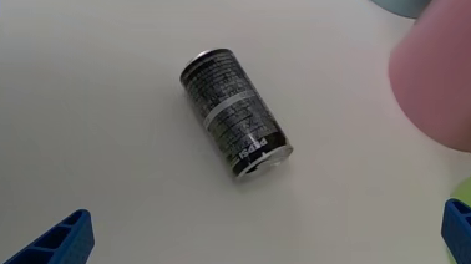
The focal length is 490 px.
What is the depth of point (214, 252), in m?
0.365
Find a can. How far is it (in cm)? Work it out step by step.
Pixel: (233, 113)
Endpoints: (204, 130), (260, 96)
Apparent span = √((260 - 204)² + (130 - 96)²) = 66 px
Actual span ≈ 5.2 cm
Depth = focal length · actual span / apparent span = 490 · 5.2 / 66 = 38.6 cm
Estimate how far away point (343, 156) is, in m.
0.446
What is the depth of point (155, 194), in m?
0.375
